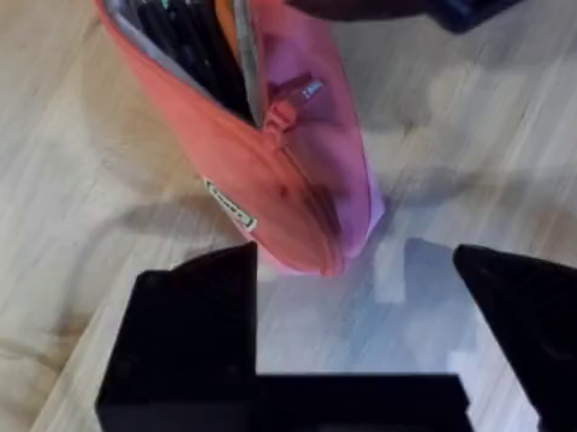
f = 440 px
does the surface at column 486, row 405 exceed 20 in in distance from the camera no
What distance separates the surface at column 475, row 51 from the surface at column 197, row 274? I'd say 9.8 in.
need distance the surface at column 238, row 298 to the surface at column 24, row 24 approx 10.0 in
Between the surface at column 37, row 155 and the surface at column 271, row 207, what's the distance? Estimated: 6.4 in.
